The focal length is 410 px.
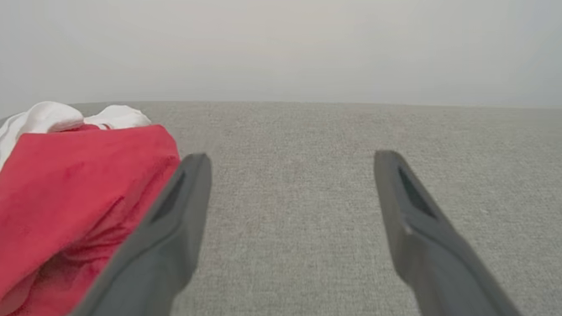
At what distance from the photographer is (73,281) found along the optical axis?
0.24 m

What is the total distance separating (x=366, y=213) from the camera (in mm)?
271

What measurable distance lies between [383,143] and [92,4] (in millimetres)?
398

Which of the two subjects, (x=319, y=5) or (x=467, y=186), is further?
(x=319, y=5)

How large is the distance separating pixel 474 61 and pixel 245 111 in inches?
13.54

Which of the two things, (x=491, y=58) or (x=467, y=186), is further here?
(x=491, y=58)

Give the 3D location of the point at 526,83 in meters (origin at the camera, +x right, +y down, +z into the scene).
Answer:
(0.348, -0.104, 0.559)

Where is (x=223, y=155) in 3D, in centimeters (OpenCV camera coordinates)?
(-4.6, -0.3, 33.3)

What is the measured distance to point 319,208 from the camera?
0.908 feet

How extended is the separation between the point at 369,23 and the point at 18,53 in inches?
18.31

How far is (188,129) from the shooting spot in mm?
369

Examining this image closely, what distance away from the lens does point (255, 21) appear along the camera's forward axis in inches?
19.90

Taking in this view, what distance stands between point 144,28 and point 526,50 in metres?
0.51

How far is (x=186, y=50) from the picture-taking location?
53.4cm

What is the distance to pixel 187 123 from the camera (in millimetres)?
376

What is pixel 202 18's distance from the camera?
0.51 meters

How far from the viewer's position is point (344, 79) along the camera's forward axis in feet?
1.82

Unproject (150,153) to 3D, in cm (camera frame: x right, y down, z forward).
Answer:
(-7.7, -0.3, 24.8)

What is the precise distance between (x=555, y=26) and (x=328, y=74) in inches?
12.13

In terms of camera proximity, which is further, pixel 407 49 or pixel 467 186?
pixel 407 49

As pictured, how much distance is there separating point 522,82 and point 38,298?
1.962ft
